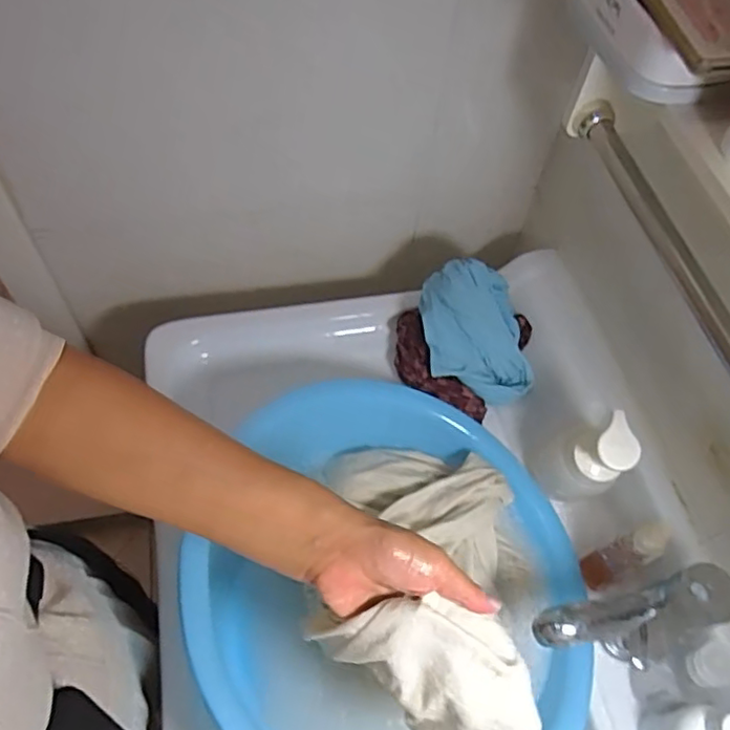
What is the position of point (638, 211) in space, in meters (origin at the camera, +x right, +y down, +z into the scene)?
(0.198, -0.111, 0.461)

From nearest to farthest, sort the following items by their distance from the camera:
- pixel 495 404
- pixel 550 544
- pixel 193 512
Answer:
pixel 193 512 → pixel 550 544 → pixel 495 404

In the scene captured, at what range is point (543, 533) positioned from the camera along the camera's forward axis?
63.3 cm

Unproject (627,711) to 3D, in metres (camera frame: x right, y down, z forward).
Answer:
(0.235, 0.310, 0.570)

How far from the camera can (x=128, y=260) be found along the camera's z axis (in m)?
0.78

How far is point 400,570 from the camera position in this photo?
39.0cm

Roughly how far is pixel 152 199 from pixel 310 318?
0.767ft

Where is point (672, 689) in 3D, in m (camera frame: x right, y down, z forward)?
(0.249, 0.263, 0.515)

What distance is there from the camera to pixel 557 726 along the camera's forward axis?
1.743ft

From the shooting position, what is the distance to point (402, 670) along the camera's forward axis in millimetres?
399

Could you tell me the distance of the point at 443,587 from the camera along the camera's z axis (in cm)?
40.5

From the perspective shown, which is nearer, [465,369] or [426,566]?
[426,566]

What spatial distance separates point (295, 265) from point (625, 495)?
0.48m

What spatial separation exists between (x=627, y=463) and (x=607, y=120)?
0.27m

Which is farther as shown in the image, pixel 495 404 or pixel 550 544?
pixel 495 404

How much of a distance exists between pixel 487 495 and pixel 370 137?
0.45 metres

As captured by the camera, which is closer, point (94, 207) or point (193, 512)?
point (193, 512)

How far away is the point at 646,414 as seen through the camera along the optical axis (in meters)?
0.65

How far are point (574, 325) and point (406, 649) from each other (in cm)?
45.5

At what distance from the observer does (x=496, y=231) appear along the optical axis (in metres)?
0.84

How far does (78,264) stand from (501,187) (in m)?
0.53

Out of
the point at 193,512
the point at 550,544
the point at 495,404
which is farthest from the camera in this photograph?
the point at 495,404

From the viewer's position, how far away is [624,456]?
0.52 metres
